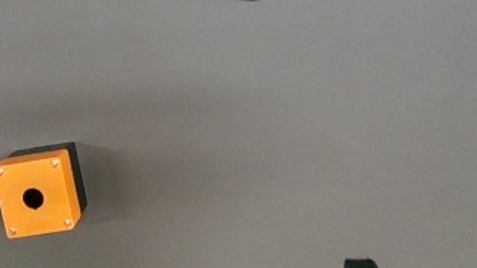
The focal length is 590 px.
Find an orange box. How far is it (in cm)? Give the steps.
Location: (41, 191)
Endpoints: (32, 149), (48, 232)
Apparent size = √((48 − 32)² + (232 − 149)²) = 85 px
Actual size ≈ 8.8 cm
Distance = focal length × actual size ÷ apparent size = 590 × 8.8 ÷ 85 = 61.1 cm
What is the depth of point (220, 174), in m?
0.658
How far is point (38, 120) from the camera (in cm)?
65.6
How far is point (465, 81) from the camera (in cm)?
63.6
